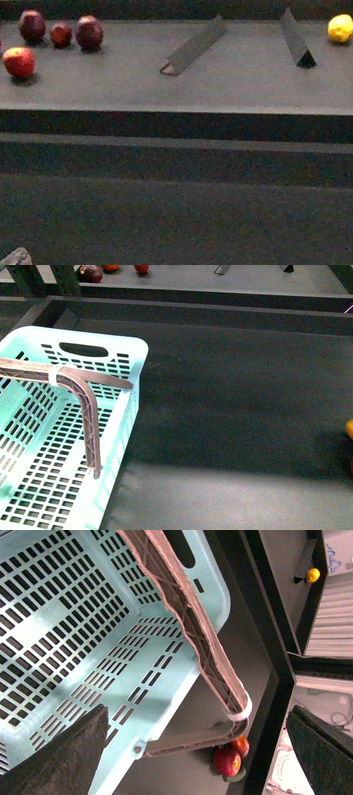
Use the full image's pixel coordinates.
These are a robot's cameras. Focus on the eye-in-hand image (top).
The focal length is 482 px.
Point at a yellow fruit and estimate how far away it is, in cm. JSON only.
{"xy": [340, 28], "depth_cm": 133.6}
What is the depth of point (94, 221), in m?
0.741
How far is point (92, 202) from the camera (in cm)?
77.9
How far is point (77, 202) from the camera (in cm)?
77.9
